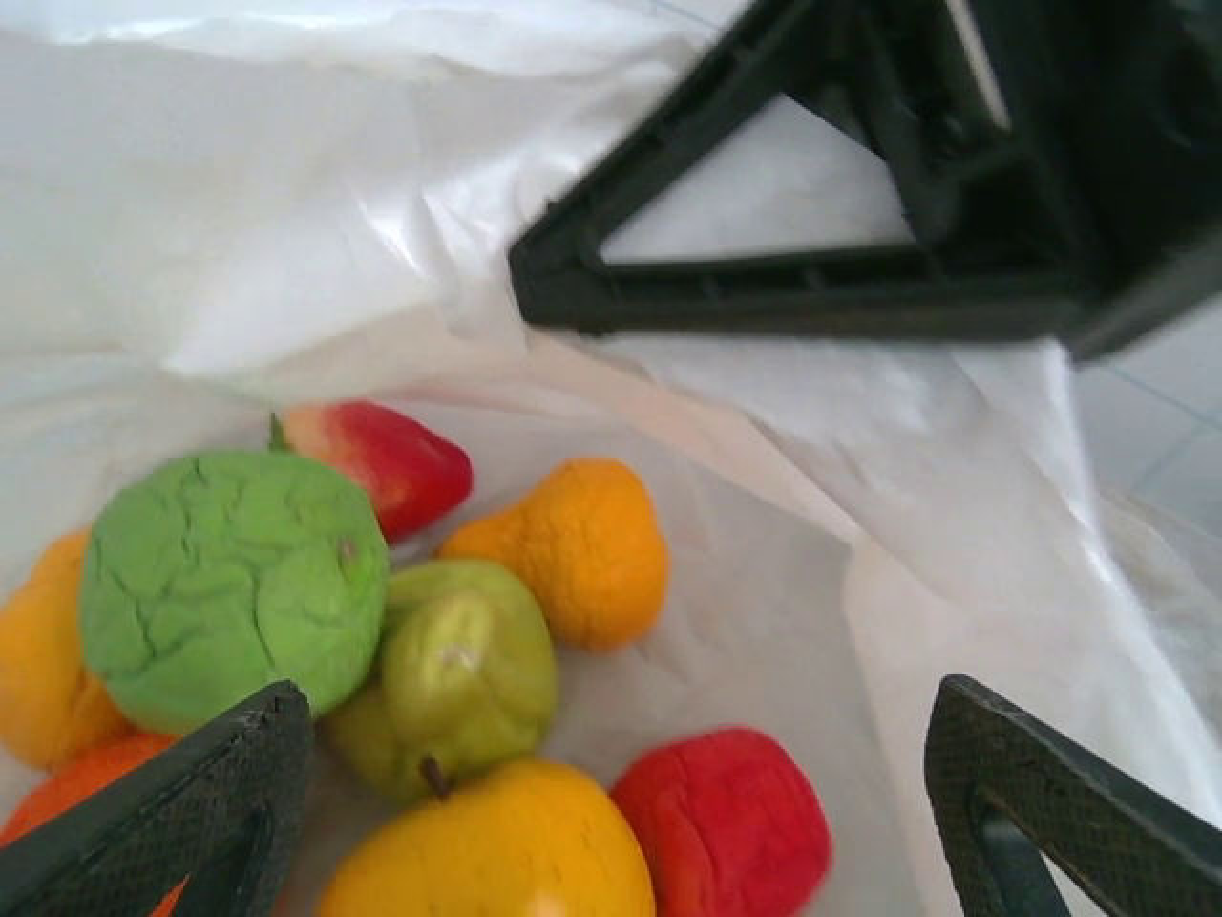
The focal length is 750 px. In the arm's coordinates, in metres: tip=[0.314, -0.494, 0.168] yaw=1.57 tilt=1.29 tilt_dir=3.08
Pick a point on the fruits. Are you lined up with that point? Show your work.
Fruits: at (459, 669)
Going straight down, the gripper lands at: (538, 907)
Offset right in the picture ≈ -0.024 m
Offset up in the picture ≈ 0.051 m
Picture right, in the arm's axes = (cos(yaw), sin(yaw)) = (cos(1.57), sin(1.57)) = (0.001, 1.000)
Picture up, in the arm's axes = (-sin(yaw), cos(yaw)) = (-1.000, 0.001)
Move = offset right × picture right + offset up × picture up = -0.024 × (0.001, 1.000) + 0.051 × (-1.000, 0.001) = (-0.051, -0.024) m
New position = tip + move = (0.314, -0.494) + (-0.051, -0.024) = (0.263, -0.518) m
Distance to move = √((-0.051)² + (-0.024)²) = 0.056 m
Lined up (within 0.02 m)? 0.056 ≥ 0.02, so no
